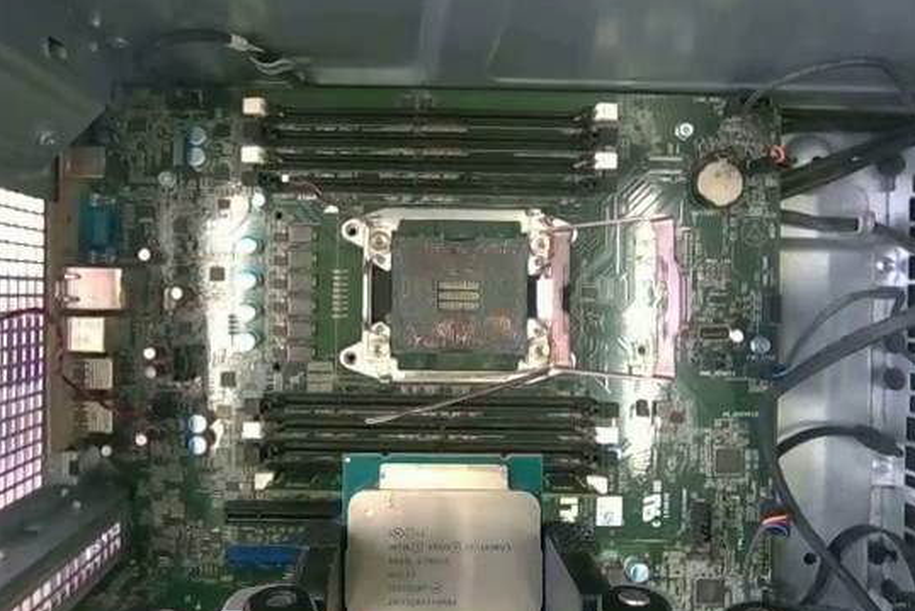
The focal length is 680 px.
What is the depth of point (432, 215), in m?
0.296
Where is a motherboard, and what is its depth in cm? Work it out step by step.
Pixel: (320, 276)
Opposite edges: (68, 350), (774, 357)
Size in pixels = √((774 − 68)² + (357 − 350)²) = 706 px
Physical size ≈ 30.1 cm
Distance = focal length × physical size ÷ size in pixels = 680 × 30.1 ÷ 706 = 29.0 cm
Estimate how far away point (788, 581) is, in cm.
31.0
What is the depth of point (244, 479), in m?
0.297
